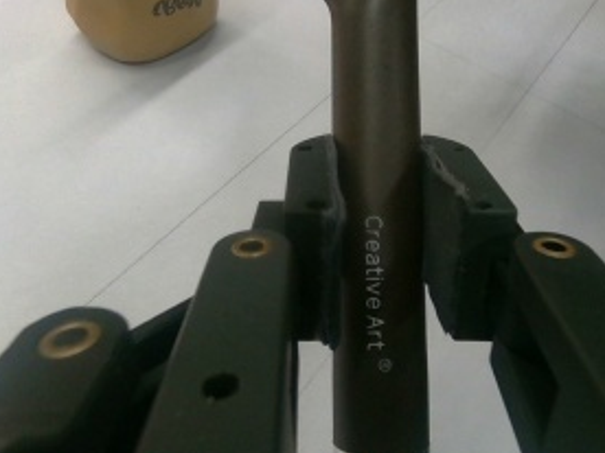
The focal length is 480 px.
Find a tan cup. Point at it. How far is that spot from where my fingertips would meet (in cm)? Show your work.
Where the fingertips would meet: pixel (367, 202), depth ~ 10.8 cm
Tan cup: pixel (141, 3), depth ~ 24.7 cm
Ahead = object depth - fingertip depth = 24.7 - 10.8 = 13.9 cm
Right of the fingertips ~ -11.2 cm
Down from the fingertips ~ -11.1 cm
Distance = sqrt(ahead**2 + right**2 + down**2) = sqrt(13.9**2 + (-11.2)**2 + (-11.1)**2) = 21.0 cm
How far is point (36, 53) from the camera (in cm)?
27.4
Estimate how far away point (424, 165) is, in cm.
10.0
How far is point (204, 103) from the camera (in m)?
0.266
